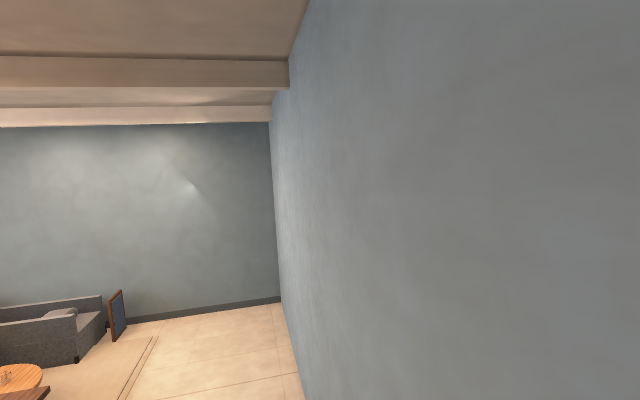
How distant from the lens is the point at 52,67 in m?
2.128

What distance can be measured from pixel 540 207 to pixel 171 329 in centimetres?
531.9

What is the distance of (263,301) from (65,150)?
147.37 inches

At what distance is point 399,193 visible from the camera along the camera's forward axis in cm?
80.9

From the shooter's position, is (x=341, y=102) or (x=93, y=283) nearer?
(x=341, y=102)

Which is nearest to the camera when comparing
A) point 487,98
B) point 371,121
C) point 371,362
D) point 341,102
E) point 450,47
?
point 487,98

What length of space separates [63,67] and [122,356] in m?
3.560

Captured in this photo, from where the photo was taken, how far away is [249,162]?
5053 millimetres

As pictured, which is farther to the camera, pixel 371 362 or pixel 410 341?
pixel 371 362

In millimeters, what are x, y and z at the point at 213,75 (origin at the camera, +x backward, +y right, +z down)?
(-2361, -811, -948)

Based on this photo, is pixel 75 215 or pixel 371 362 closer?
pixel 371 362

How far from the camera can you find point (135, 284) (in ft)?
15.918

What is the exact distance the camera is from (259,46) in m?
2.188

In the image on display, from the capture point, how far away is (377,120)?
0.908 m

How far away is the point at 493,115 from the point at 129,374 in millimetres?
4576

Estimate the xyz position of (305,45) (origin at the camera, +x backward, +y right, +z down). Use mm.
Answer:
(-1801, -84, -897)

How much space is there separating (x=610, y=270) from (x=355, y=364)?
117.0 centimetres

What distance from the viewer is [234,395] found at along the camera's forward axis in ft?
10.648

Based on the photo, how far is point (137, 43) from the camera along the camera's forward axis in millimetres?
2028

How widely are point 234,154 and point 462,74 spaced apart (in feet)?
15.610

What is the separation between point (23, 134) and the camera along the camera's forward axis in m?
4.329

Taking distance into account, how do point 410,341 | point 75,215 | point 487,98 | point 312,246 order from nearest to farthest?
1. point 487,98
2. point 410,341
3. point 312,246
4. point 75,215

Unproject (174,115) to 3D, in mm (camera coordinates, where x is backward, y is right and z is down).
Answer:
(-3962, -1858, -1079)
